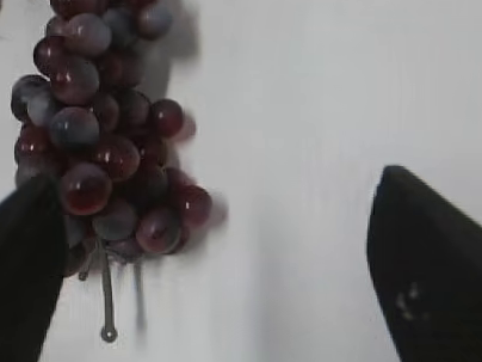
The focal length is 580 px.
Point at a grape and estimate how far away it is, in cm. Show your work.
Position in the image: (85, 184)
Edges: (66, 172), (102, 207)
Apparent span = sqrt((102 - 66)^2 + (207 - 172)^2) = 50 px
Actual span: about 1.9 cm
Distance from the camera = focal length * actual span / apparent span = 580 * 1.9 / 50 = 22.0 cm
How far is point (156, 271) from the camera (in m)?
0.273
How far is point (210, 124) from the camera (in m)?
0.286
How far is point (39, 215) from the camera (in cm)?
10.6
